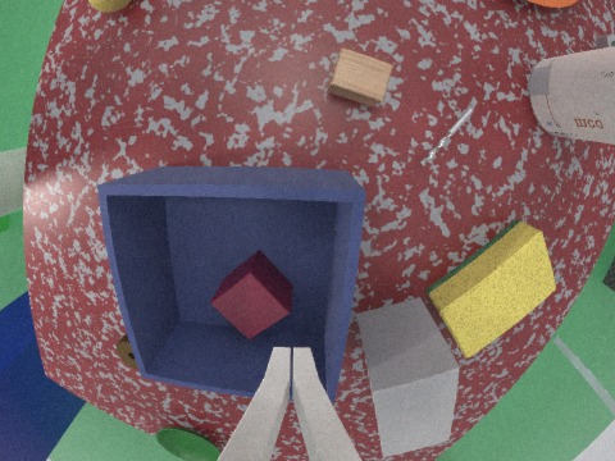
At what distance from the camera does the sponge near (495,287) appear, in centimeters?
~19.1 centimetres

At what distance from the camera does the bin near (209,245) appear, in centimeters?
~21.7 centimetres

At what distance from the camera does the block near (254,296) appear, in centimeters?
~18.6 centimetres

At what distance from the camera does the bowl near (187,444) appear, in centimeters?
~31.3 centimetres

